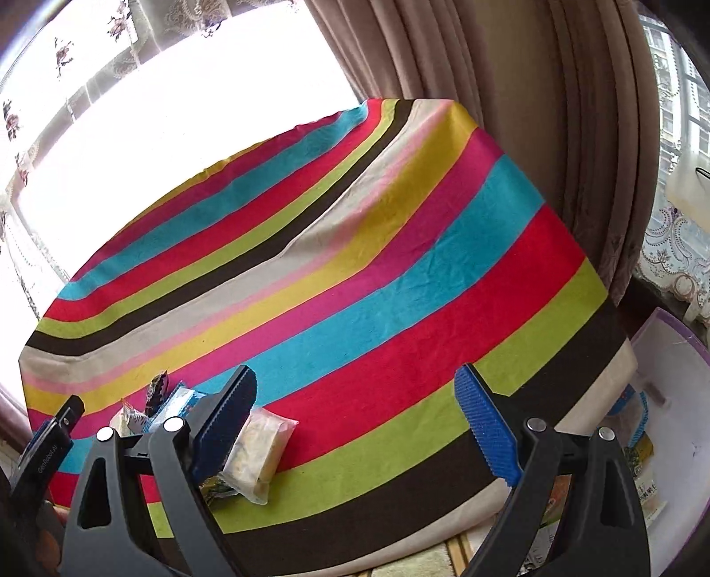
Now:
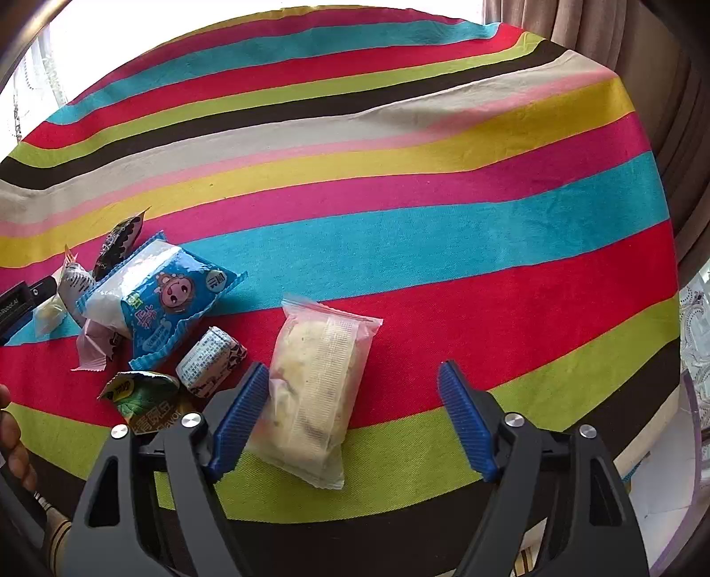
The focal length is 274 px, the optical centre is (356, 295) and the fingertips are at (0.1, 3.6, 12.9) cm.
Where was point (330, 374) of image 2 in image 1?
[263, 447]
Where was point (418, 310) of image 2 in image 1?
[326, 390]
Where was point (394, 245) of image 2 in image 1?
[311, 352]
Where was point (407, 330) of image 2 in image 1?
[319, 407]
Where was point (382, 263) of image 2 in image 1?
[305, 367]
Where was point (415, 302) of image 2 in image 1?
[325, 386]
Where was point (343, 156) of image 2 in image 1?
[278, 295]
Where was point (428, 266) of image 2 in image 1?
[333, 359]
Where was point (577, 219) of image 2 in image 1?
[456, 263]
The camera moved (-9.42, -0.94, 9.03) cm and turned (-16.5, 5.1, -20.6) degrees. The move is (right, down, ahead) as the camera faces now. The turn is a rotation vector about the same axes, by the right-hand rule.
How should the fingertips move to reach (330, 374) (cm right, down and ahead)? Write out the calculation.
In image 1: (263, 447)
Lens distortion: too large to triangulate
Estimated depth ~ 10.6 cm
Right of the camera = (x - centre x) * depth / focal length = (330 - 356) * 10.6 / 274 = -1.0 cm
Down from the camera = (y - centre y) * depth / focal length = (374 - 295) * 10.6 / 274 = 3.1 cm
Offset = (right, down, depth) - fingertips = (-1.0, 3.1, 10.6) - (0.1, 3.6, 12.9) = (-1.1, -0.5, -2.3) cm
Between the fingers? maybe
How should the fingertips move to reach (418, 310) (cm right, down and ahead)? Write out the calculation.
In image 1: (326, 390)
Lens distortion: small
With the camera's turn undone = (326, 390) rotated by (16.5, -5.1, 20.6) degrees = (287, 290)
Shift in x = 287 - 418 = -131 px
Pixels from centre = 287 - 356 = -69 px
Depth = (focal length * move right - pixels from centre * move ahead) / shift = (274 * (-9.42) - (-69) * 9.03) / (-131) = (-2581.08 - (-623.07)) / (-131) = -1958.01 / (-131) = 14.9 cm
Right of the camera = (x - centre x) * depth / focal length = (418 - 356) * 14.9 / 274 = 3.4 cm
Down from the camera = (y - centre y) * depth / focal length = (310 - 295) * 14.9 / 274 = 0.8 cm
Offset = (right, down, depth) - fingertips = (3.4, 0.8, 14.9) - (0.1, 3.6, 12.9) = (3.3, -2.8, 2.0) cm
Between the fingers? no
